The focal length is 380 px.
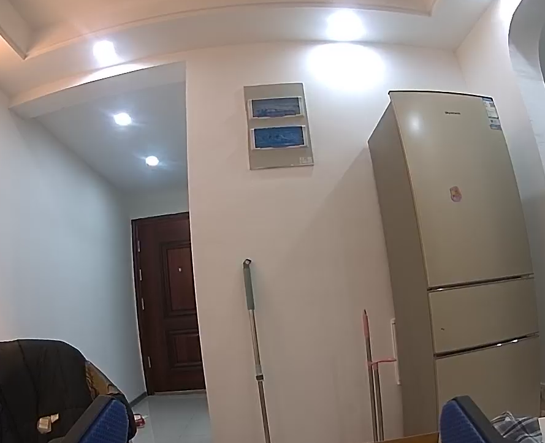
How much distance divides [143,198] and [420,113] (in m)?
3.842

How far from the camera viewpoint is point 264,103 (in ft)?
6.588

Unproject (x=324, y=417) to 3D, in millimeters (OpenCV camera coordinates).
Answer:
(248, 925, 1606)

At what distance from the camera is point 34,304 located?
218.4 centimetres

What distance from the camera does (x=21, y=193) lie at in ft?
7.209

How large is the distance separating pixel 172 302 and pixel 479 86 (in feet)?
12.570

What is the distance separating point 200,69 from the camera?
81.53 inches

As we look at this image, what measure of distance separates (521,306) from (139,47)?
2382 millimetres

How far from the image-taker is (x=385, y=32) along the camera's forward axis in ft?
6.671

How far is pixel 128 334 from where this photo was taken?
392.1 cm

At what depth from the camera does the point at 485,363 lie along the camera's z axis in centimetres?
122.5

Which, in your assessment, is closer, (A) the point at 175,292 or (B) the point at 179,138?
(B) the point at 179,138

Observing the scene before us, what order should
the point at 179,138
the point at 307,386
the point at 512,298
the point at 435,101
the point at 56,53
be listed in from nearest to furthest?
the point at 512,298
the point at 435,101
the point at 307,386
the point at 56,53
the point at 179,138

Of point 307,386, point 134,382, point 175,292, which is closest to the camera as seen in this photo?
point 307,386

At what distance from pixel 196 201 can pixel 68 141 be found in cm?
180.9

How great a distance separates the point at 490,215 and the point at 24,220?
2732mm

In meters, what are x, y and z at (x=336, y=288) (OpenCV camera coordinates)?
(0.307, 0.321, 1.773)

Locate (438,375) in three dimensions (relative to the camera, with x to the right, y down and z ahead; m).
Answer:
(0.623, 0.555, 1.224)

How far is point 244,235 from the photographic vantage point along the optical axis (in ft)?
6.039

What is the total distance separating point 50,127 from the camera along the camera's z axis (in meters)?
2.581

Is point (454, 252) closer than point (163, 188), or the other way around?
point (454, 252)

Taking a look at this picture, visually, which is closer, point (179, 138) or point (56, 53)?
point (56, 53)

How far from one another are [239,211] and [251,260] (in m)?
0.253
